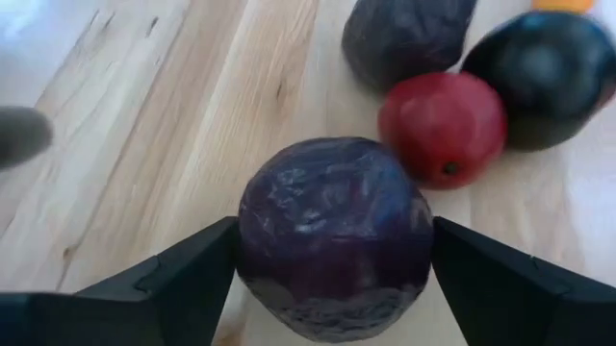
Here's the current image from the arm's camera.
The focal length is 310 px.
What is the small red fruit @ (444, 125)'s position relative to the fingertips, in the tool frame?
=> 37mm right, then 35mm up, then 12mm forward.
How far do the fingertips need to slide left or right to match up with the dark purple fruit @ (332, 192)?
=> 4mm left.
